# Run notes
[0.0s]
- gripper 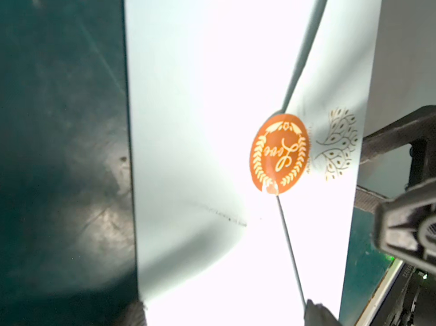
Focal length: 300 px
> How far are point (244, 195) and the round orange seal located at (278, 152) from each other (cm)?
2.3 centimetres
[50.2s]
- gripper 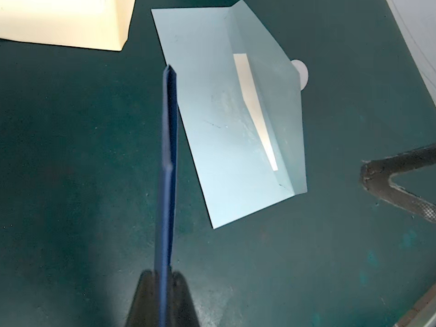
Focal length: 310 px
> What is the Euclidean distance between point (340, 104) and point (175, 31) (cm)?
27.6 centimetres
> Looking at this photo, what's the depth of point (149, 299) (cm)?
8.5 centimetres
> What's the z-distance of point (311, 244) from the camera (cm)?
41.0 centimetres
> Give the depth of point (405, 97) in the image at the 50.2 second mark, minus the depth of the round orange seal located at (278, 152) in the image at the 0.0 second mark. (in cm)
46.6 centimetres
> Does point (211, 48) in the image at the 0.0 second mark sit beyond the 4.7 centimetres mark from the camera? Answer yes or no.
Yes
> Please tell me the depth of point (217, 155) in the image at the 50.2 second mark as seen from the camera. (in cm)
35.8 centimetres
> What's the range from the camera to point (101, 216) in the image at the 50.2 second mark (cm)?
28.5 centimetres
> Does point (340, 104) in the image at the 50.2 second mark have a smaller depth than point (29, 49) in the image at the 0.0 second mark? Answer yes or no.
No
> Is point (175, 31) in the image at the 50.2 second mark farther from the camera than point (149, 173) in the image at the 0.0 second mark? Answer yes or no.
Yes
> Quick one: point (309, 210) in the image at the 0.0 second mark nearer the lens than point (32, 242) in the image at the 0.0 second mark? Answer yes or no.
No
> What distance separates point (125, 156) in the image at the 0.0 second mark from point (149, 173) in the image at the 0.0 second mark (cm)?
0.9 centimetres
